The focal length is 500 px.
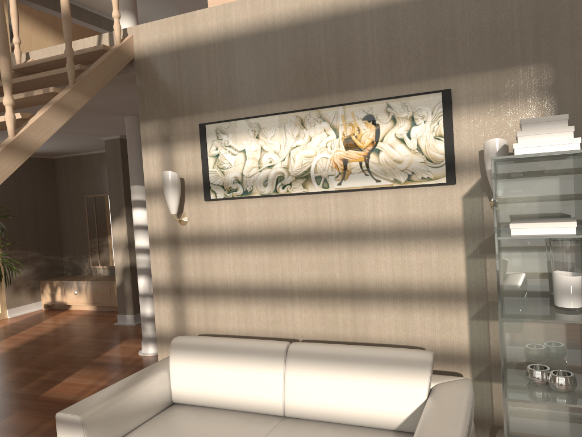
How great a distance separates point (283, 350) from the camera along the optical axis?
260 centimetres

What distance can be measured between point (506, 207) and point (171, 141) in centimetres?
208

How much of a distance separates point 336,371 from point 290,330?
65 centimetres

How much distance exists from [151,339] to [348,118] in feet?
11.1

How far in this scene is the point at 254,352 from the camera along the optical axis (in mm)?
2652

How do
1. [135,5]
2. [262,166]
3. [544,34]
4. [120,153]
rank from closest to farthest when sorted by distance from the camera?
[544,34] < [262,166] < [135,5] < [120,153]

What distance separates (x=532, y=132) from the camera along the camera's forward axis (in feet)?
6.42

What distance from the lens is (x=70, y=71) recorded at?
114 inches

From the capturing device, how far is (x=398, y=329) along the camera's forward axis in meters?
2.79

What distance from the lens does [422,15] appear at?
2.63 metres

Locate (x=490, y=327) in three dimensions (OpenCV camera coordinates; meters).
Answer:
(1.03, 0.56, 2.60)

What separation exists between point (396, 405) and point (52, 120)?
2.30 meters

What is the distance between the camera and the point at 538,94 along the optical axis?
2438mm

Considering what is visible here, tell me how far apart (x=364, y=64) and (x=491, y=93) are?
683 mm

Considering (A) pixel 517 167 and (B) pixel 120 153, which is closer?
(A) pixel 517 167

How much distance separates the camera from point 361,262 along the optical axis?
2.85 m

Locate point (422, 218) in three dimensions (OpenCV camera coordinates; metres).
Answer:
(0.70, 0.00, 2.70)

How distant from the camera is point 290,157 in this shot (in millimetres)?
2961

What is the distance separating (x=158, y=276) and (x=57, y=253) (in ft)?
18.4

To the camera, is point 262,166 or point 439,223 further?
point 262,166

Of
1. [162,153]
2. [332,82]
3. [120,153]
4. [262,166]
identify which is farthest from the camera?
[120,153]

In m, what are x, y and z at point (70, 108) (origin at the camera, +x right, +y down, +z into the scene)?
(-1.25, -0.62, 2.86)

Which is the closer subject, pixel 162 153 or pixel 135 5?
pixel 162 153
